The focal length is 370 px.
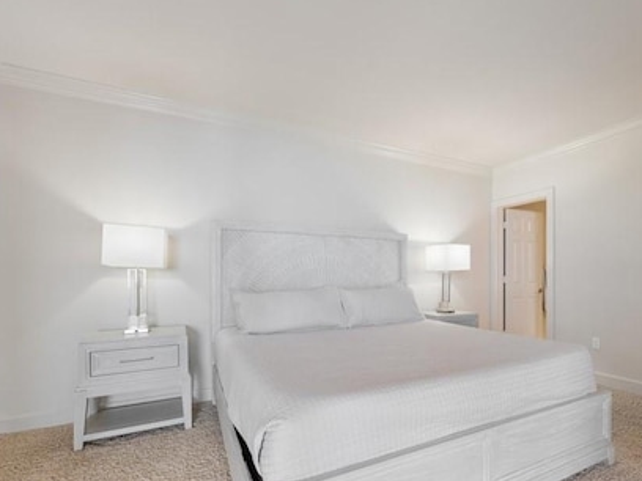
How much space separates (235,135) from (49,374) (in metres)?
2.27

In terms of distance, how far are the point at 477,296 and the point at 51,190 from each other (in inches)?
166

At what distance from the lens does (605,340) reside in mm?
3095

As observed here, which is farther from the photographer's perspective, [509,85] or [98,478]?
[509,85]

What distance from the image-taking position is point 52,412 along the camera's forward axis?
9.17 feet

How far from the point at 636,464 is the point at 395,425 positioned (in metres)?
1.60

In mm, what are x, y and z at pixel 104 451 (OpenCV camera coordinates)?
(-1275, 1294, 2326)

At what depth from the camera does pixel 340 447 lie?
4.01 ft

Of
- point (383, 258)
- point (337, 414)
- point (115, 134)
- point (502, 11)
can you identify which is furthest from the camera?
point (383, 258)

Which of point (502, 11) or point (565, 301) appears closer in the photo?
point (502, 11)

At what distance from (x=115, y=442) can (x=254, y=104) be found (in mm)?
2630

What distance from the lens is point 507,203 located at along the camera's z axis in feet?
14.3

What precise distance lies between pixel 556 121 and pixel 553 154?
743 millimetres

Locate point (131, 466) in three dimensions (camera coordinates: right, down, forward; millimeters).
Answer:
(-1034, 1276, 2124)

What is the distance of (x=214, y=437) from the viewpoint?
2.43 metres

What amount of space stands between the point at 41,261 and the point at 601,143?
4776 mm

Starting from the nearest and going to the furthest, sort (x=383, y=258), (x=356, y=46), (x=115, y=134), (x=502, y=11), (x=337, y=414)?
(x=337, y=414) < (x=502, y=11) < (x=356, y=46) < (x=115, y=134) < (x=383, y=258)

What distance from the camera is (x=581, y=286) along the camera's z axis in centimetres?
336

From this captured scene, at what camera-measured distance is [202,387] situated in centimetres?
310

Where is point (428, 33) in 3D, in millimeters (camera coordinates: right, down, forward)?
(652, -1185, 2199)

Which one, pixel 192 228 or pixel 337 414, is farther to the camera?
pixel 192 228

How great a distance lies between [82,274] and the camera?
2.95 metres

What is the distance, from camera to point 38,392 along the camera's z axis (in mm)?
2786
